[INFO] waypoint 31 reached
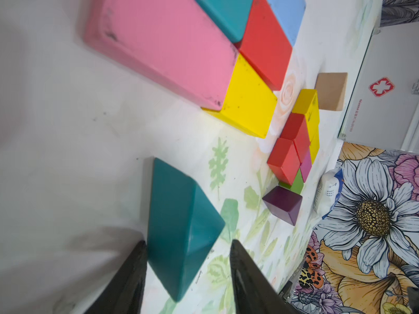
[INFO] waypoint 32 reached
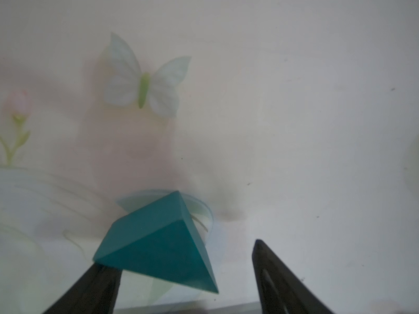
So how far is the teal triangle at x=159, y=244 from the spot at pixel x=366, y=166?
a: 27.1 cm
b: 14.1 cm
b
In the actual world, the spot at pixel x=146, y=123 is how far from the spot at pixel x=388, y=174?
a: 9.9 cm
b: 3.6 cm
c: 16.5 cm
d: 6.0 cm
c
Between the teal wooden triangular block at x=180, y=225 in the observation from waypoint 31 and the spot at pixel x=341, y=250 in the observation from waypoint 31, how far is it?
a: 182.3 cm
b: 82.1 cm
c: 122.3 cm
b
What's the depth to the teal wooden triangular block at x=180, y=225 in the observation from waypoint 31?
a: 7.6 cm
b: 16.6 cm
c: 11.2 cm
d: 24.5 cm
a
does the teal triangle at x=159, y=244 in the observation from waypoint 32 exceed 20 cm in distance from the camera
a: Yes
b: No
b
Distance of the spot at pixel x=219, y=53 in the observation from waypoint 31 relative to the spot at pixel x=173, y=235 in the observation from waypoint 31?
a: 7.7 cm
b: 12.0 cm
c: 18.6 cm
a
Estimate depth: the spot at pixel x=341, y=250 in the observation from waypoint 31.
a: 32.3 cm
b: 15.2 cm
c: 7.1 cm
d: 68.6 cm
d
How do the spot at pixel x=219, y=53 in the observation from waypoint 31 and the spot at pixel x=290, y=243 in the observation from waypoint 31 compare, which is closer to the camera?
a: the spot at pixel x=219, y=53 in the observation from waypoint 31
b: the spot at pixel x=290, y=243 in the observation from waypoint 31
a
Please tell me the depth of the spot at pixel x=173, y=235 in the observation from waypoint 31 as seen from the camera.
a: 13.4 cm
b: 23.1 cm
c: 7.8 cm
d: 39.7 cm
c
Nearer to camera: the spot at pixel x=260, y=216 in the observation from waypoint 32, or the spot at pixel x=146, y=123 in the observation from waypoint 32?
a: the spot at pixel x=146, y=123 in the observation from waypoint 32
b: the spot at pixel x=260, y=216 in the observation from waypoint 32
a
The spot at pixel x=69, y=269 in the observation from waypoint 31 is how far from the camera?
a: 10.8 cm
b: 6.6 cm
b
